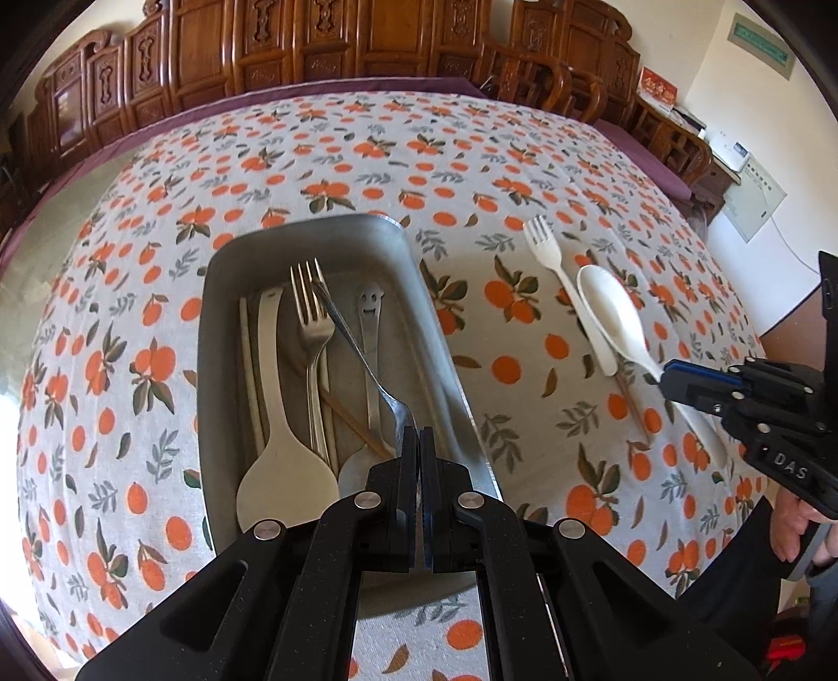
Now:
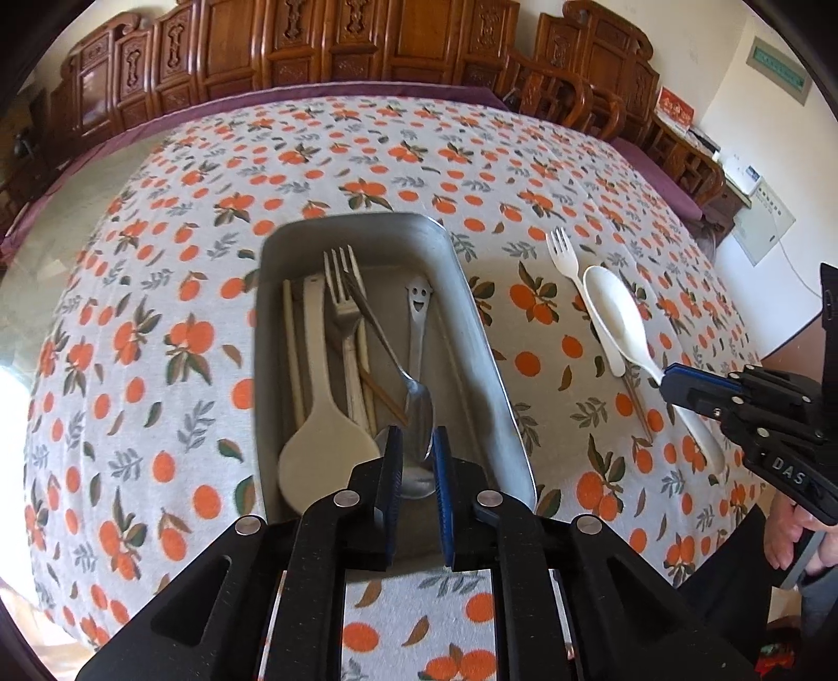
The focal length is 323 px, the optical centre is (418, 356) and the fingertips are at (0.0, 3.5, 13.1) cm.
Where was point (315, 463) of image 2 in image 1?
[272, 496]
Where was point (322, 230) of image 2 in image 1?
[274, 239]
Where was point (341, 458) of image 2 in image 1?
[299, 489]
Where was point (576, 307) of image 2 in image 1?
[560, 301]
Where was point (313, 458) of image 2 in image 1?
[270, 491]
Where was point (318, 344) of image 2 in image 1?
[271, 365]
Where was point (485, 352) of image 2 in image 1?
[446, 360]
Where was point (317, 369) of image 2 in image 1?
[271, 392]
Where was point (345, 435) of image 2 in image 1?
[303, 463]
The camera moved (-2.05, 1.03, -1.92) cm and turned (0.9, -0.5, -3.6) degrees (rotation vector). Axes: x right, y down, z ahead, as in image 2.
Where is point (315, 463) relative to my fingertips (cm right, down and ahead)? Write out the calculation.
Match in image 1: (272, 496)
Lens distortion: too large to triangulate
Depth ≈ 15.3 cm
Right of the camera ≈ -5.3 cm
Down from the camera ≈ 5.5 cm
From the fingertips = (right, down, depth) - fingertips = (-5.3, 5.5, 15.3) - (0.0, 3.5, 13.1) = (-5.3, 2.0, 2.2) cm
Would closing now pinch that exact spot? no
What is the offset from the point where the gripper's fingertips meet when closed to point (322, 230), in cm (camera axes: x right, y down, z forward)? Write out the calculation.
Match in image 1: (274, 239)
Lens distortion: too large to triangulate
Depth ≈ 19.9 cm
Right of the camera ≈ -6.5 cm
Down from the camera ≈ -8.5 cm
From the fingertips = (right, down, depth) - fingertips = (-6.5, -8.5, 19.9) - (0.0, 3.5, 13.1) = (-6.5, -12.0, 6.8) cm
Would closing now pinch that exact spot? no
